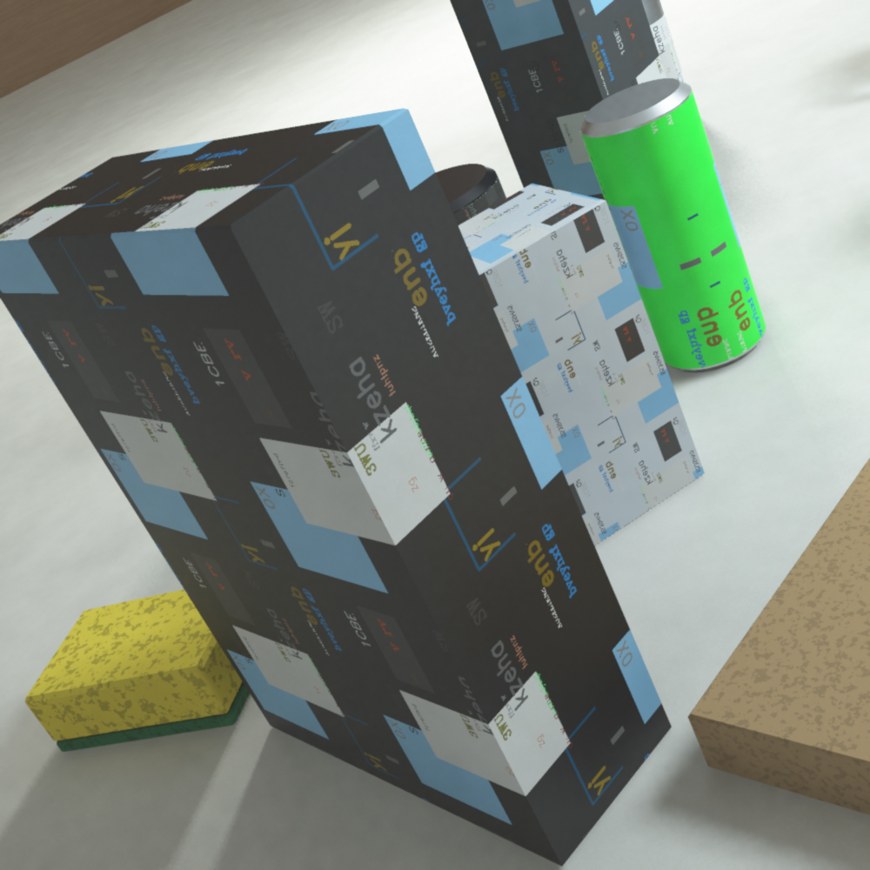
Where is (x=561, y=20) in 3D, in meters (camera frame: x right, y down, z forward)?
(0.066, -0.216, 0.636)

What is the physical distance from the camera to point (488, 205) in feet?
2.057

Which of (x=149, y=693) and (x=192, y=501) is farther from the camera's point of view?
(x=149, y=693)

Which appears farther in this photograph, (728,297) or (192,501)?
(728,297)

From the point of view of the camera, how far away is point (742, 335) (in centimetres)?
58.6

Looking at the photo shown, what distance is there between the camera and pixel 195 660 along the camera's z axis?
499 mm

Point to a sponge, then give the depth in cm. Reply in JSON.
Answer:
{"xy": [137, 676], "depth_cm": 50.7}

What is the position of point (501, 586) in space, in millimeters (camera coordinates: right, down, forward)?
(19, 43, 348)

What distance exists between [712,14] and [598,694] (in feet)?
3.101

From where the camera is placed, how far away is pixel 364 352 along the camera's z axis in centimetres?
30.7

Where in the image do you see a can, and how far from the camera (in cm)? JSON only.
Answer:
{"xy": [674, 224], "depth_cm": 55.6}

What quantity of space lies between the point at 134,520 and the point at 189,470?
35.1 cm

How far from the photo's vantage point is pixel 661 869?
36.2 cm

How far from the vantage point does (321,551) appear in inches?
13.96

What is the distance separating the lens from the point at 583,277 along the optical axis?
472 millimetres

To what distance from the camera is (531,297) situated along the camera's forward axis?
466mm

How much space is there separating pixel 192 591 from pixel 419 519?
16.4 centimetres

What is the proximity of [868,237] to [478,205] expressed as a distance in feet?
0.691
